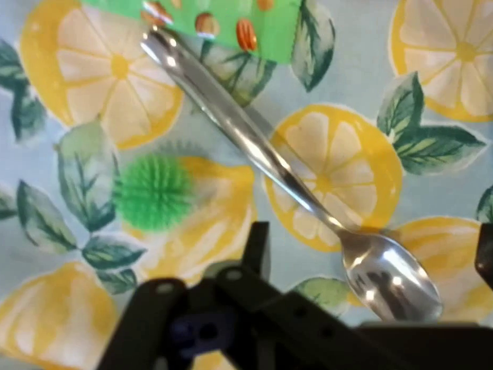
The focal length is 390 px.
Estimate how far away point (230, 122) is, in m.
0.197
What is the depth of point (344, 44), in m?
0.192
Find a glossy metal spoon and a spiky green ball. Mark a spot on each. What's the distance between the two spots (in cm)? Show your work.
Glossy metal spoon: pixel (292, 183), depth ≈ 20.6 cm
Spiky green ball: pixel (152, 192), depth ≈ 21.0 cm
Offset across the image ≈ 7.6 cm
Depth offset = 21.0 - 20.6 = 0.4 cm
Total distance = √(offset across the image² + depth offset²) = √(7.6² + 0.4²) = 7.6 cm
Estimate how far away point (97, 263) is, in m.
0.221
